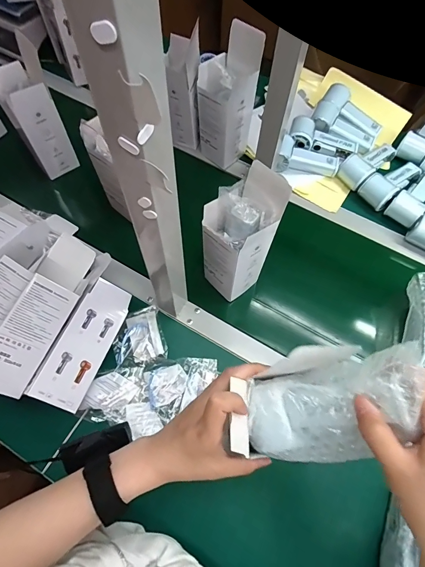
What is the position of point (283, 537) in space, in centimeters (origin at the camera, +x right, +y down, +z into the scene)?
(9.7, 34.9, 46.1)

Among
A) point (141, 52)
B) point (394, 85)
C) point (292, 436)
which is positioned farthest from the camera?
point (394, 85)

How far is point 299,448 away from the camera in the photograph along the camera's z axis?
0.942 feet

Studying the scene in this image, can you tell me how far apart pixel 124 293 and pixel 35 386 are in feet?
0.599

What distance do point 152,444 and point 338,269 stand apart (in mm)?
613

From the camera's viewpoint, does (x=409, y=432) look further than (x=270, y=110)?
No

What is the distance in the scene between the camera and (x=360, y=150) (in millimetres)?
722

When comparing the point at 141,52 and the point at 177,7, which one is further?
the point at 177,7

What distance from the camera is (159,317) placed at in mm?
601

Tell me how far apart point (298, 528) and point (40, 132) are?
0.777m

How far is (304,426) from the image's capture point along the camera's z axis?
0.285m

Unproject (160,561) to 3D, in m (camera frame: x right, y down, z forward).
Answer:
(-0.054, 0.286, 0.345)

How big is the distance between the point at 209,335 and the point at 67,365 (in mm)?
235

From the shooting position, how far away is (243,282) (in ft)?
1.917

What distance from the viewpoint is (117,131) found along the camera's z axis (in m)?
0.252

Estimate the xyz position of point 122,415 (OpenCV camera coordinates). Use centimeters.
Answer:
(-13.9, 20.4, 52.0)

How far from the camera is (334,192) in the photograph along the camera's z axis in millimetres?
717

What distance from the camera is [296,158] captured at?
699 millimetres

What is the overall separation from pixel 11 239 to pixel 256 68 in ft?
1.653

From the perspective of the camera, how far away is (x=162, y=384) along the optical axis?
0.532m

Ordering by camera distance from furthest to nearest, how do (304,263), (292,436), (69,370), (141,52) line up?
1. (304,263)
2. (69,370)
3. (292,436)
4. (141,52)

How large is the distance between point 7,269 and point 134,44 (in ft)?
1.464

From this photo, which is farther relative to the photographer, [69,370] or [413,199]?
[413,199]
